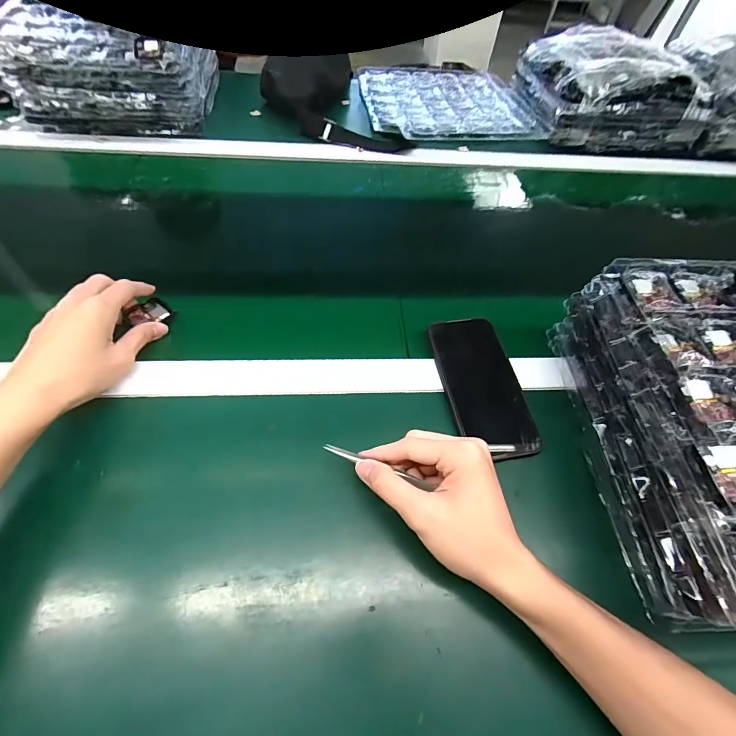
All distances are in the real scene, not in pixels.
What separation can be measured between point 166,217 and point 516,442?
1.19 meters

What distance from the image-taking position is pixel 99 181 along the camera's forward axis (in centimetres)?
69.5

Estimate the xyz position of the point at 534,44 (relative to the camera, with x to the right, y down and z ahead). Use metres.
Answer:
(0.335, -0.649, 0.787)

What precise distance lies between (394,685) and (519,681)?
8.8 cm

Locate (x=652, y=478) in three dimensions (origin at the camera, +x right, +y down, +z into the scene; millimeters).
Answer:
(214, 83, 294)

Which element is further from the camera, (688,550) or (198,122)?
(198,122)

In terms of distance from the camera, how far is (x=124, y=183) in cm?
70.4

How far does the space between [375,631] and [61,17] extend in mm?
936

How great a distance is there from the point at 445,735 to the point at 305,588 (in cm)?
13.2

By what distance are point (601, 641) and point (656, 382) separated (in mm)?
184

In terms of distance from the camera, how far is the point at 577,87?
66.0 cm

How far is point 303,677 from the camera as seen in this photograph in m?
0.28

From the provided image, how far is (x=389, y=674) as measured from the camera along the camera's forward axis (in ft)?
0.92

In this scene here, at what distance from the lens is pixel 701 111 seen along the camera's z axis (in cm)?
69.8

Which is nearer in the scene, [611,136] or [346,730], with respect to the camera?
[346,730]

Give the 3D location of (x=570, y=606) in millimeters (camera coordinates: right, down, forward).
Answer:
(132, 156, 256)

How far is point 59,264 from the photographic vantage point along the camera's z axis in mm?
1136

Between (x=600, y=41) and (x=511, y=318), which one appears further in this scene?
(x=511, y=318)

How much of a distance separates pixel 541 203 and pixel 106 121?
0.81 m

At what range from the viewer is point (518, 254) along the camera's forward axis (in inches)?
43.46

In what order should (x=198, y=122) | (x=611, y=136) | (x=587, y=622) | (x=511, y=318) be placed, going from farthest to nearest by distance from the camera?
1. (x=511, y=318)
2. (x=611, y=136)
3. (x=198, y=122)
4. (x=587, y=622)

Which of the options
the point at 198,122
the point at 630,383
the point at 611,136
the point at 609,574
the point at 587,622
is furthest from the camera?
the point at 611,136

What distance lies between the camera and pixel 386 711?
0.27 metres
